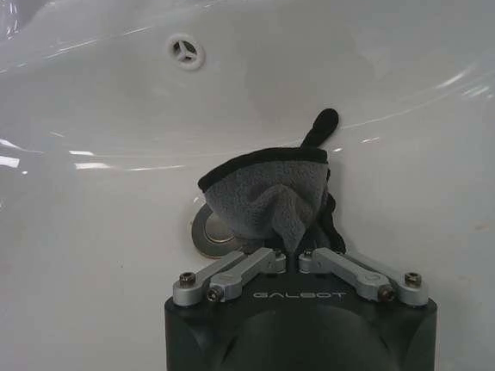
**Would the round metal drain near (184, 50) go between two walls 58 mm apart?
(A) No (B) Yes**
(B)

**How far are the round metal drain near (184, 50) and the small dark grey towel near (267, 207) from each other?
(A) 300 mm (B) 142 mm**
(B)

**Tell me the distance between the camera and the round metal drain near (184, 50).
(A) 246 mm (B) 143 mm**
(A)

